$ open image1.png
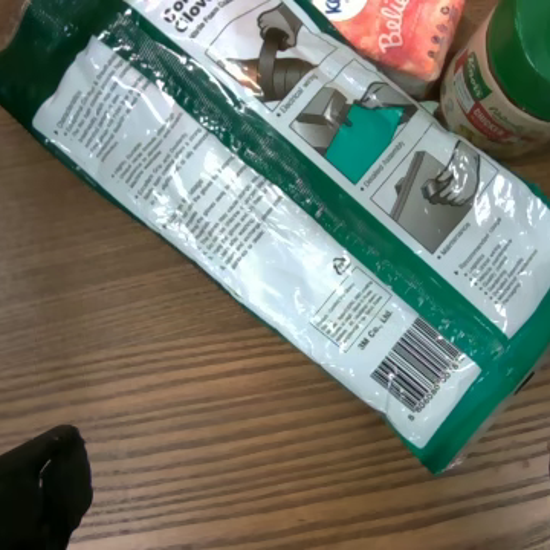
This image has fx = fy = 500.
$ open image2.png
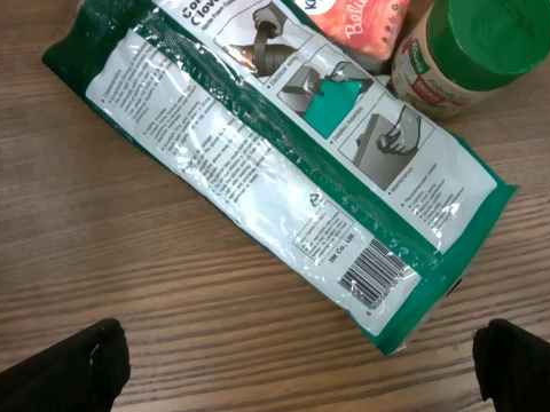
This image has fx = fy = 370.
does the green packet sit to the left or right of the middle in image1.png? right
